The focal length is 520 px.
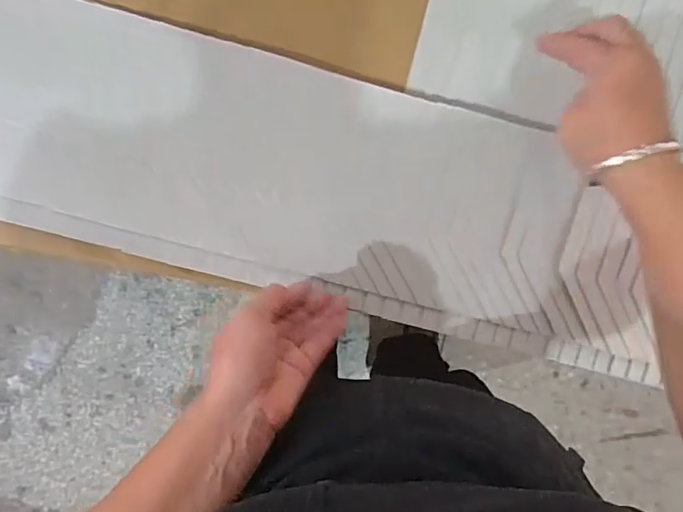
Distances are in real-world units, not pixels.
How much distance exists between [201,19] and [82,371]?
3.473ft

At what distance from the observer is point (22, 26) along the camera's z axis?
1.432 feet

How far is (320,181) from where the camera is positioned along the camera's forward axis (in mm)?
465

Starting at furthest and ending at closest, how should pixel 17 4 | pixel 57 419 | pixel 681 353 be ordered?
pixel 57 419 → pixel 17 4 → pixel 681 353

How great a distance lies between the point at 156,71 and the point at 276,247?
0.548ft

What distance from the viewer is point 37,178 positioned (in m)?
0.453

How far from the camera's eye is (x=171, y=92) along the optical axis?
444 millimetres

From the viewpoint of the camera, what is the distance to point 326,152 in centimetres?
46.1

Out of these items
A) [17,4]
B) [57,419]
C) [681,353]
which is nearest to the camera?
[681,353]

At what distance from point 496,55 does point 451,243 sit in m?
0.162

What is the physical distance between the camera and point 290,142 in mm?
459

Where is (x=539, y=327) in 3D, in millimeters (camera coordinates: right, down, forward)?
(181, 67, 478)

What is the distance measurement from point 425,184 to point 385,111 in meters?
0.069

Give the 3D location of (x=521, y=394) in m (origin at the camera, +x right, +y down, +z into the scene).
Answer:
(0.446, 0.346, 1.269)

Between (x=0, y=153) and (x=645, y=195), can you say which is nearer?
(x=645, y=195)

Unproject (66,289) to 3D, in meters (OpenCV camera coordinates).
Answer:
(-0.663, 0.086, 1.259)

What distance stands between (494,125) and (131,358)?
110.4 cm

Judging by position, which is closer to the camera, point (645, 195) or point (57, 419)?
point (645, 195)

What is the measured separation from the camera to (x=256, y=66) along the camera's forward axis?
1.458 ft

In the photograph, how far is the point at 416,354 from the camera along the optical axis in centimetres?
115.1

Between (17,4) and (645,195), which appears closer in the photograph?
(645,195)

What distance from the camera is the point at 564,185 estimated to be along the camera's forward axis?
459mm

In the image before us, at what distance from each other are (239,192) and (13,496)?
1305 mm
